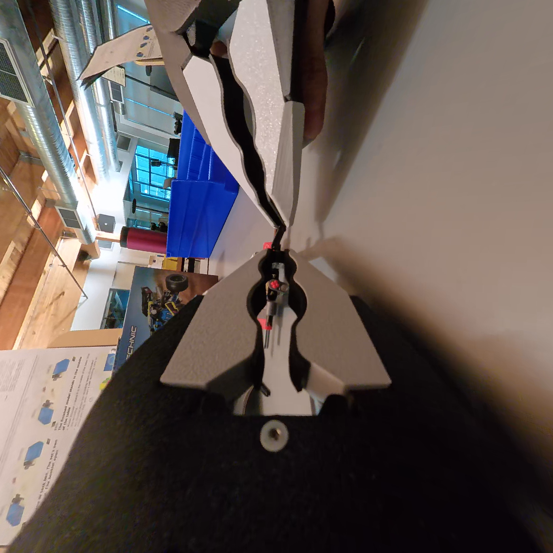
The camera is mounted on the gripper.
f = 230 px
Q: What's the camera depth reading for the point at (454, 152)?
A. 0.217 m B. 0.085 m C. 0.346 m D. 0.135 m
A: B
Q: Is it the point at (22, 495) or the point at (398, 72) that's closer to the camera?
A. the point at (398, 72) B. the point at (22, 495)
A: A
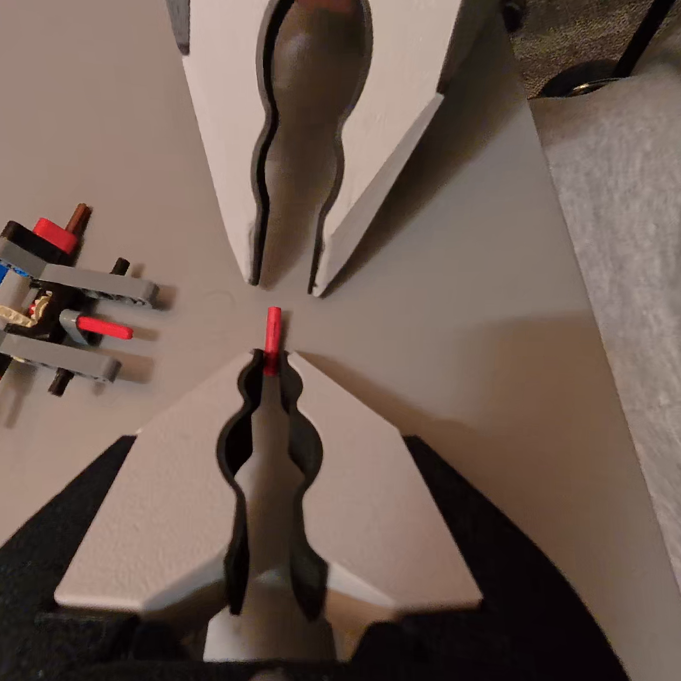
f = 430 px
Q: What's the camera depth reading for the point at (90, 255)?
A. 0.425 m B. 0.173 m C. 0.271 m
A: B
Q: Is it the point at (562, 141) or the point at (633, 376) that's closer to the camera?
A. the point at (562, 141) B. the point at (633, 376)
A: B
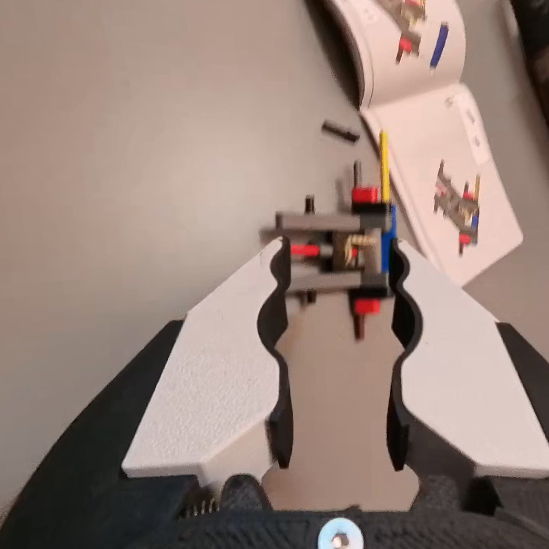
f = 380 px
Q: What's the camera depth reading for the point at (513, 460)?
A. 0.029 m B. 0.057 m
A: B
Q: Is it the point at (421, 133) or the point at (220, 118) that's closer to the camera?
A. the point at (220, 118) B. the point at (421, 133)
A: A
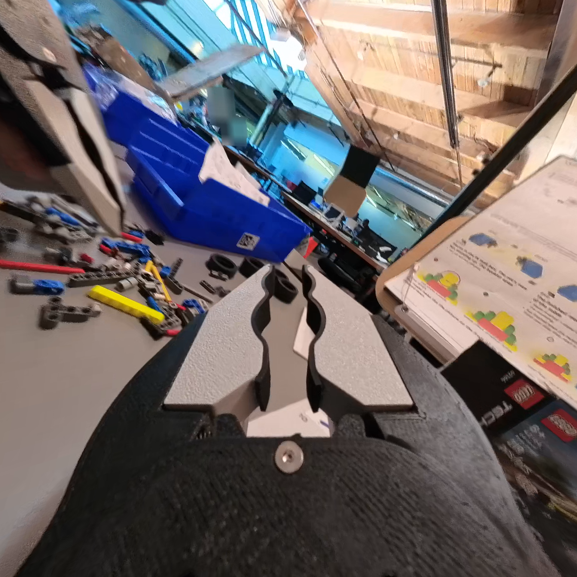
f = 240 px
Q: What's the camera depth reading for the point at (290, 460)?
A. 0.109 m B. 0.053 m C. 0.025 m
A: B
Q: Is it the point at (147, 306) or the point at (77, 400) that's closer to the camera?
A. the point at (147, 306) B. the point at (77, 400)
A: B
